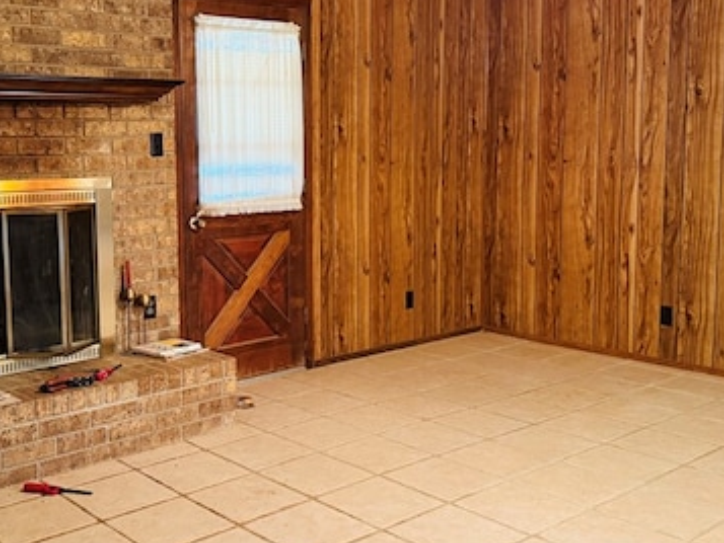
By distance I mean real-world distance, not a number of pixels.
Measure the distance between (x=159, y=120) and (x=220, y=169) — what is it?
488 millimetres

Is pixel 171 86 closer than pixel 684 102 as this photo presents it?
Yes

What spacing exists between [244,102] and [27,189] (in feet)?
4.51

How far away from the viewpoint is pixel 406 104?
567cm

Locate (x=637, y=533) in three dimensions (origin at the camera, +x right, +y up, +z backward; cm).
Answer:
(92, -88, -319)

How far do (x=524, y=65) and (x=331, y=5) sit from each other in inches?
59.6

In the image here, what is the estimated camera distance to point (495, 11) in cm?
610

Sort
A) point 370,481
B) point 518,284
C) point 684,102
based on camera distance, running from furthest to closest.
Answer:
point 518,284, point 684,102, point 370,481

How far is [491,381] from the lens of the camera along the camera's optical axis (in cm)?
508

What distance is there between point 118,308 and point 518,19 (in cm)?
336

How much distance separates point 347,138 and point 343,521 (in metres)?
2.73

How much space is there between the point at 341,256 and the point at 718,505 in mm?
2571

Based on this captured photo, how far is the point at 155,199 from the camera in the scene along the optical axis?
4.33 meters

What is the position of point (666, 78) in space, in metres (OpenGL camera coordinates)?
(1.72, 1.11, -5.32)

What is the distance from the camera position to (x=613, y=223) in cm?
565

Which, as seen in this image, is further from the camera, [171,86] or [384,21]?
[384,21]

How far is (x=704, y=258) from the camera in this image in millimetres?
5268

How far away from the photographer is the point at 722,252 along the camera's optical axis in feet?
17.0

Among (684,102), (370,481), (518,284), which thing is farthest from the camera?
(518,284)

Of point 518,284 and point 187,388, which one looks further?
point 518,284

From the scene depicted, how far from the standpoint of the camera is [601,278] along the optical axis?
575 cm

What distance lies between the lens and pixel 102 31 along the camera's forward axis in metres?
4.04

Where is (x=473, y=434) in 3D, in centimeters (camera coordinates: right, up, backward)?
(49, -73, -415)
